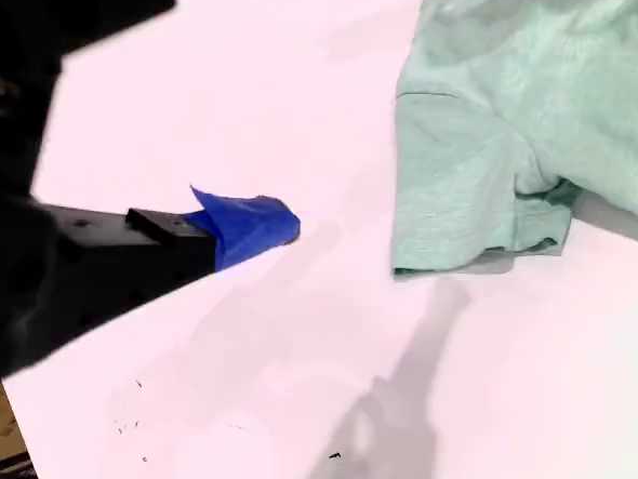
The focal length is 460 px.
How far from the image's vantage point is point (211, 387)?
0.711 ft

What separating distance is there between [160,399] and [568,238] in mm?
200

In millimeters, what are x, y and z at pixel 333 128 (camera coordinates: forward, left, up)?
(224, -7, 59)

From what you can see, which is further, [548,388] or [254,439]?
[254,439]

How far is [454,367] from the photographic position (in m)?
0.15

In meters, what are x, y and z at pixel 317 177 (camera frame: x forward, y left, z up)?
(0.220, 0.001, 0.032)

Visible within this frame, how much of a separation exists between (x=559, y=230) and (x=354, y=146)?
0.330 ft

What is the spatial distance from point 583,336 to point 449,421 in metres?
0.05

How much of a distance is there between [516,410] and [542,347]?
2.1cm

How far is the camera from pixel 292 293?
20.5cm

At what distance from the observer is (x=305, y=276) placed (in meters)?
0.20

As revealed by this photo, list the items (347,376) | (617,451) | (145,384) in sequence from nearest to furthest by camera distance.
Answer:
(617,451) < (347,376) < (145,384)

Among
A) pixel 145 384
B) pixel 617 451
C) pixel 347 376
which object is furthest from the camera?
pixel 145 384

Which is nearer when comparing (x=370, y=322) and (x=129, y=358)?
(x=370, y=322)

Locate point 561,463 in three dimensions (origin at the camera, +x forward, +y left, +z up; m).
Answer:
(0.124, -0.064, -0.065)

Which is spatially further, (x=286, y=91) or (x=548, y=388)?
(x=286, y=91)

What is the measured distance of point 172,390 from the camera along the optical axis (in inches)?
9.15

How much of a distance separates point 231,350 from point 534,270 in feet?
0.45

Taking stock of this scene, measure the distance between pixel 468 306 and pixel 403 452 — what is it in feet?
0.18

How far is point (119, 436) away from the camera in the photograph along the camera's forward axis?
0.806 ft

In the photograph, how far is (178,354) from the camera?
23.9cm

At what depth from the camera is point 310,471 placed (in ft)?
0.56

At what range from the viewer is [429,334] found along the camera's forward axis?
0.523 feet
